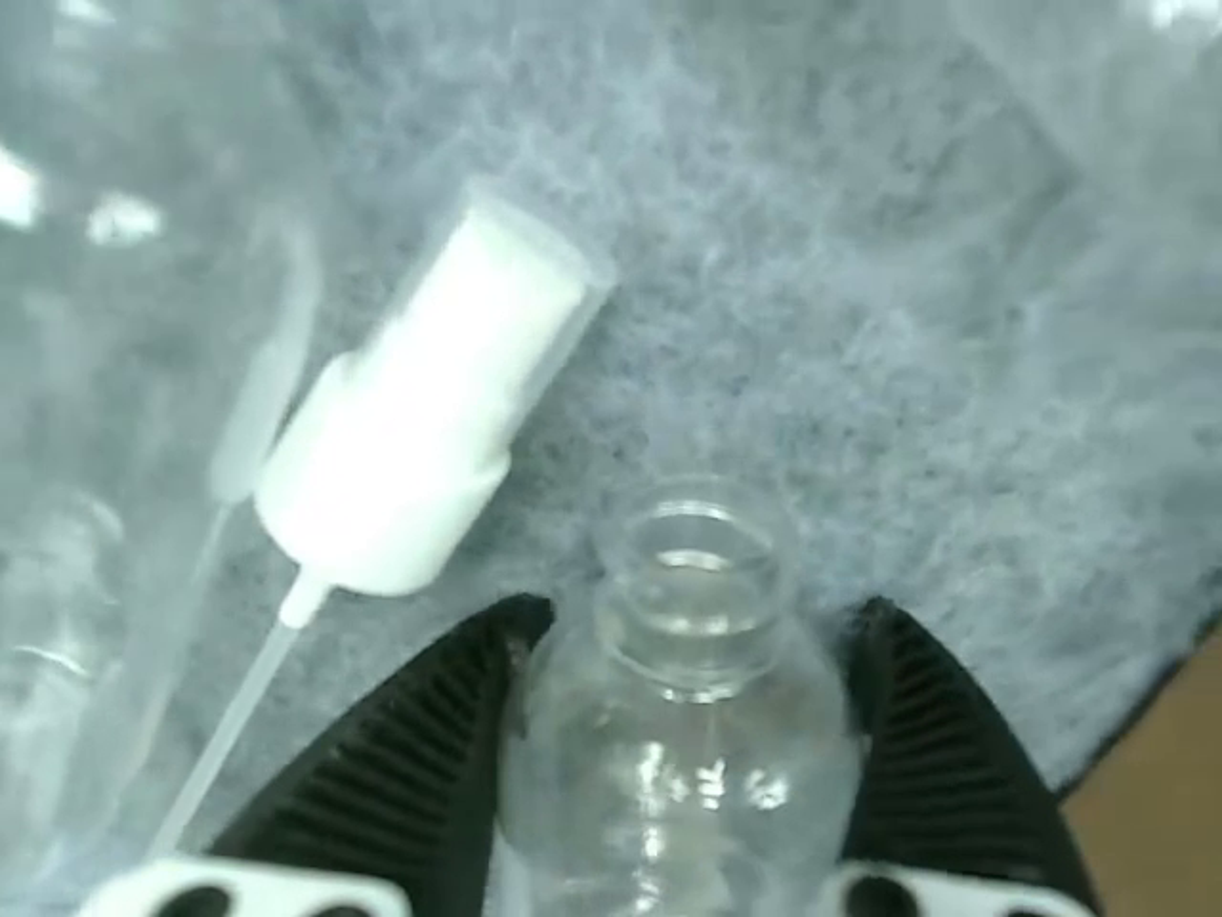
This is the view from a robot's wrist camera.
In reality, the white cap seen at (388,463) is 2 centimetres wide.
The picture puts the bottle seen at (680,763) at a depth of 10 centimetres.
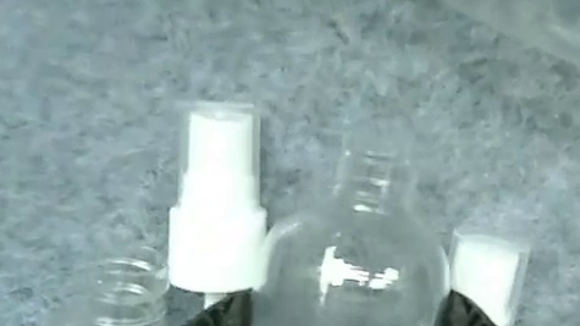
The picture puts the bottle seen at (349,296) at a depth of 13 centimetres.
